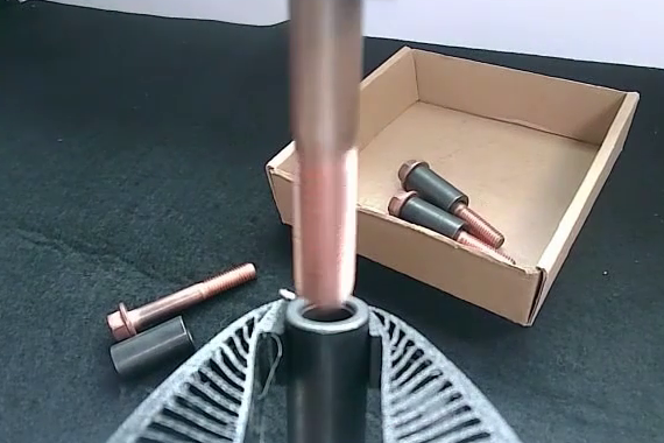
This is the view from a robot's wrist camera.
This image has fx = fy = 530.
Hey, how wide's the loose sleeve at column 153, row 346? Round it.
2 centimeters
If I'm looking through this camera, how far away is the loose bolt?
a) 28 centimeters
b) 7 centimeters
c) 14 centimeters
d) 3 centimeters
a)
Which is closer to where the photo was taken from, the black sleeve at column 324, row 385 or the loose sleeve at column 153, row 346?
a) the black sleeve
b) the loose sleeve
a)
